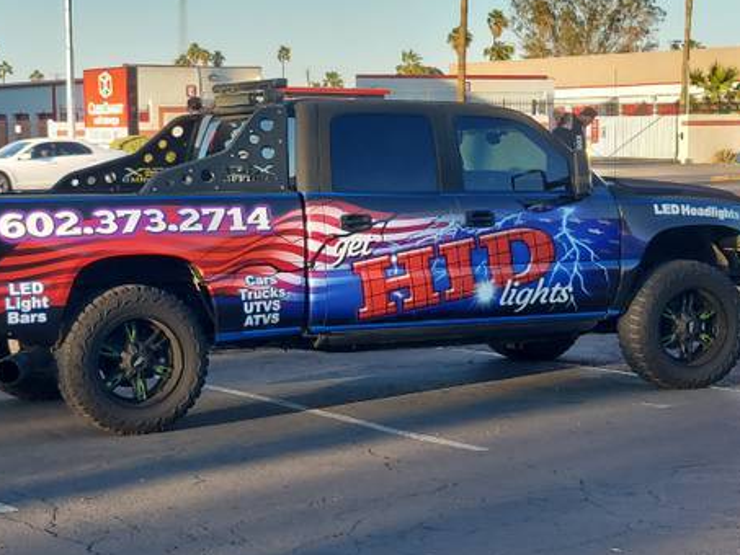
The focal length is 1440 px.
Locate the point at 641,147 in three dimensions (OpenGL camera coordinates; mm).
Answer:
(13165, 6305, -69980)

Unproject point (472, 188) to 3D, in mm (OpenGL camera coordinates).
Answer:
(683, 591, -9555)

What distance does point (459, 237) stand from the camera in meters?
9.32

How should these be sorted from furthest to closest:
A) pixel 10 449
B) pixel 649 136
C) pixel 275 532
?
pixel 649 136 > pixel 10 449 > pixel 275 532

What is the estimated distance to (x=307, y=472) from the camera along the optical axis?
308 inches

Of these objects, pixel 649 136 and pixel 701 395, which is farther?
pixel 649 136

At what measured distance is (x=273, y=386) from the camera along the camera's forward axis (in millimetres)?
10647

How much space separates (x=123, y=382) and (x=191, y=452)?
68cm

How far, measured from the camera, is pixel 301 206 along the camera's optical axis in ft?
29.2

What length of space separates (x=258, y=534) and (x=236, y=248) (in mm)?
2526

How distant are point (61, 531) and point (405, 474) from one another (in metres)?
1.97

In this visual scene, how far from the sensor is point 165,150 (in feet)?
34.3

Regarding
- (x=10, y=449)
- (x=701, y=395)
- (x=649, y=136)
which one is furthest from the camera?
(x=649, y=136)

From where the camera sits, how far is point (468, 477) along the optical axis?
25.2 ft

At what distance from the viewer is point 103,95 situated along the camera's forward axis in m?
56.5

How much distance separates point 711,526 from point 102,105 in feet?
171

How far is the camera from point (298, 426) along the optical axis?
29.8 feet

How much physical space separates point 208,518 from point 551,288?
3608 mm

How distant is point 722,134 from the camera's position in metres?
64.7

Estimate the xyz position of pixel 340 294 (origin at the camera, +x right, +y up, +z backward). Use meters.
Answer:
(-0.18, -0.11, -8.99)

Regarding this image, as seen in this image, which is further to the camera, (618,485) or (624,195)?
(624,195)

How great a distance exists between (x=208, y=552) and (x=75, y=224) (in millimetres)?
2717

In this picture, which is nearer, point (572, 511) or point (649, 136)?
point (572, 511)
